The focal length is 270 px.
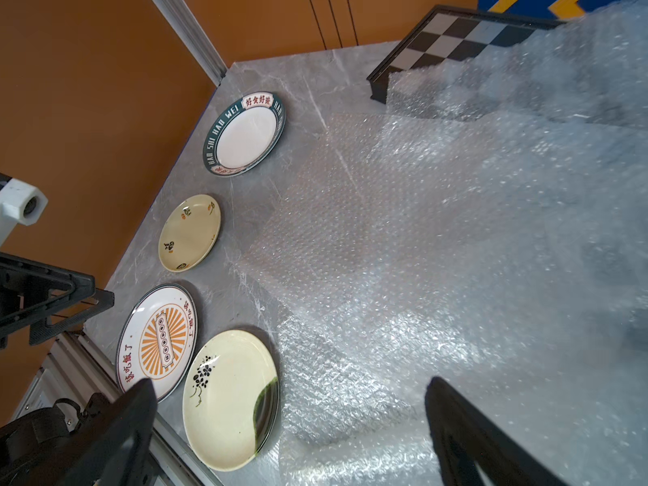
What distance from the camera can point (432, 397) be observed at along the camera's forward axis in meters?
0.10

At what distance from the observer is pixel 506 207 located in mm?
334

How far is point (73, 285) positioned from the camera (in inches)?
7.42

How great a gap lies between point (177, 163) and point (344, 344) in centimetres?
55.3

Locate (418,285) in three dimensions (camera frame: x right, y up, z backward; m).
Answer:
(0.110, -0.047, -0.341)

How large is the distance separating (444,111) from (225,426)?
1.592 ft

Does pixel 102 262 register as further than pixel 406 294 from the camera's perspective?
Yes

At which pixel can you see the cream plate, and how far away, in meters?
(190, 232), 0.508 meters

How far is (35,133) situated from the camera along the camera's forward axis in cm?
43.3

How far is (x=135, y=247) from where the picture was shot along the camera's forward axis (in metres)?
0.56

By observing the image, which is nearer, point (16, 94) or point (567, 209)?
point (567, 209)

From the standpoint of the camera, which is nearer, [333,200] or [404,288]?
[404,288]

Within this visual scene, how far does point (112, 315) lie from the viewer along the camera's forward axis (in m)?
0.50

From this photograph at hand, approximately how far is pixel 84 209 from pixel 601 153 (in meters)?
0.81

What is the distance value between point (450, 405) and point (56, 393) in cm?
71.4

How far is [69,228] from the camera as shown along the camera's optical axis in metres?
0.51

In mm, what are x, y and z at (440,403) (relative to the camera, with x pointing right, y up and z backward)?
(36, -47, -93)

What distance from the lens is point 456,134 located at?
369 millimetres
